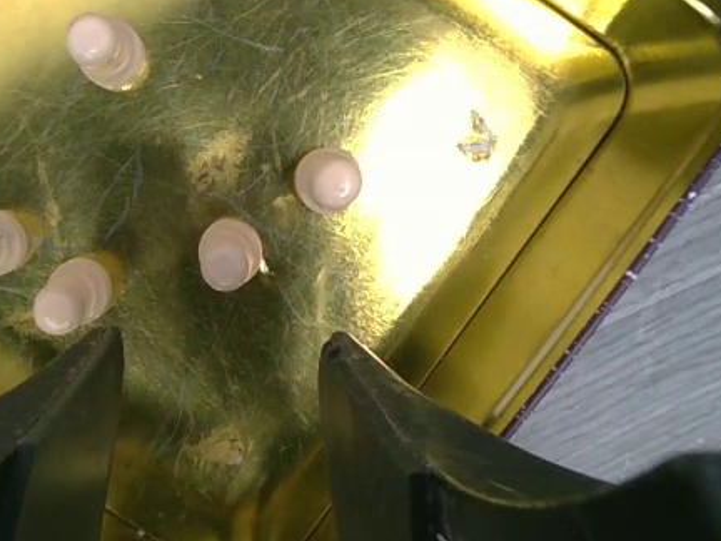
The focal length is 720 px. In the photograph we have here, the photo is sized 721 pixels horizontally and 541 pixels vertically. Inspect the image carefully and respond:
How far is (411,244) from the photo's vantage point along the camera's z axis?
18.5 cm

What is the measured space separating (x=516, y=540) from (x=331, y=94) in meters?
0.140

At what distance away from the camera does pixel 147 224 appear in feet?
0.571

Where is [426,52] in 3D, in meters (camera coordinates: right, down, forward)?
(0.015, -0.052, 0.178)

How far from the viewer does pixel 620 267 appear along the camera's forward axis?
0.456 ft

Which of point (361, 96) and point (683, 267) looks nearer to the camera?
point (361, 96)

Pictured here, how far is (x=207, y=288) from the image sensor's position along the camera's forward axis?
0.585 ft

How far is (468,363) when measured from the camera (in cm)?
17.1

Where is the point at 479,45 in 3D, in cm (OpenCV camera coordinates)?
(2.8, -5.4, 17.9)

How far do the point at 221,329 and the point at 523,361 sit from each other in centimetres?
7.4

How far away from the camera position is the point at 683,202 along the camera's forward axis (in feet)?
0.445

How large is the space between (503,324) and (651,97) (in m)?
0.059

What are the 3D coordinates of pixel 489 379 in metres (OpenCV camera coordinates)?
(0.026, 0.023, 0.157)

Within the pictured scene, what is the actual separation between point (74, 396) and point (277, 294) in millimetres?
87

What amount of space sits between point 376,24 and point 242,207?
0.054m

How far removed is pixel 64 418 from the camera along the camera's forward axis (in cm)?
9.2

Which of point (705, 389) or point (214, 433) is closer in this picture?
point (214, 433)

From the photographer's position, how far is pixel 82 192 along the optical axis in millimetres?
170

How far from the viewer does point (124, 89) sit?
0.168m

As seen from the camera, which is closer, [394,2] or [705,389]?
[394,2]

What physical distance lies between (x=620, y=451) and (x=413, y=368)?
6.2 centimetres

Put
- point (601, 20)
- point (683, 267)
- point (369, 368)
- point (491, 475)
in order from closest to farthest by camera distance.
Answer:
point (491, 475) < point (369, 368) < point (601, 20) < point (683, 267)

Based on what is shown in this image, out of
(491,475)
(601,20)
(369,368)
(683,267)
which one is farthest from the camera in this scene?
(683,267)
